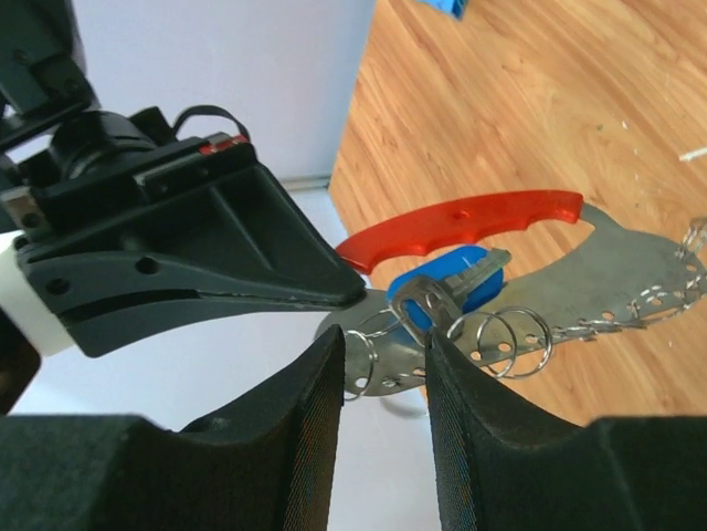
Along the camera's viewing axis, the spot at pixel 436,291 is 16.5 centimeters out.
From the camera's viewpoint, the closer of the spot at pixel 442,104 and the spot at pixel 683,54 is the spot at pixel 683,54.
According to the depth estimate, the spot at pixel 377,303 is 17.3 centimeters from the camera.
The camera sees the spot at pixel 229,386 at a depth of 80.8 centimeters.
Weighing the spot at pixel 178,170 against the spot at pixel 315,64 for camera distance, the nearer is the spot at pixel 178,170.
